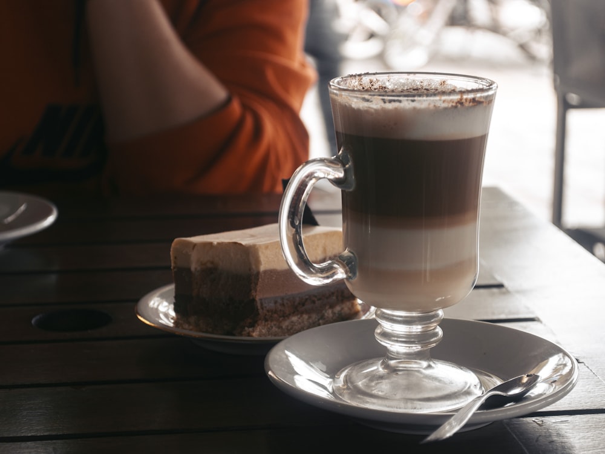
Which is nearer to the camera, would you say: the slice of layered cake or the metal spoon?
the metal spoon
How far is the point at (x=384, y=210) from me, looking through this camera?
about 21.9 inches
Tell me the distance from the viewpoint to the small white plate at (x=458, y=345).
about 23.0 inches
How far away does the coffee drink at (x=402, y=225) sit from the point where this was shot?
about 21.8 inches
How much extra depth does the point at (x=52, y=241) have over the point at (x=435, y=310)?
about 9.8 inches
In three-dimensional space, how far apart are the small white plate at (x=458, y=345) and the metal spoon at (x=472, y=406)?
about 3.4 inches
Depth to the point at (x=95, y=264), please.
about 29.8 inches
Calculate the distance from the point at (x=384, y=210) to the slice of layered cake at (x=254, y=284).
about 3.3 inches
